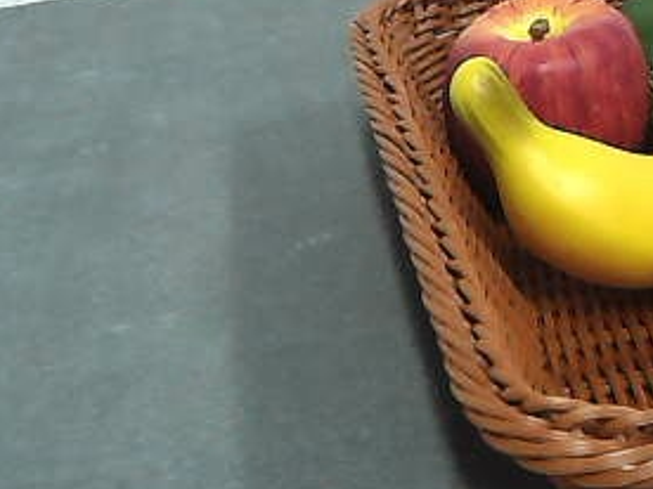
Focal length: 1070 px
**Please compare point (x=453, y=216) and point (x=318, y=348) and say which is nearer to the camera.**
Point (x=453, y=216).

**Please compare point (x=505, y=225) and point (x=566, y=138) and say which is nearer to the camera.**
Point (x=566, y=138).

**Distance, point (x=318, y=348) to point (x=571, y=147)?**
About 10.7 centimeters.

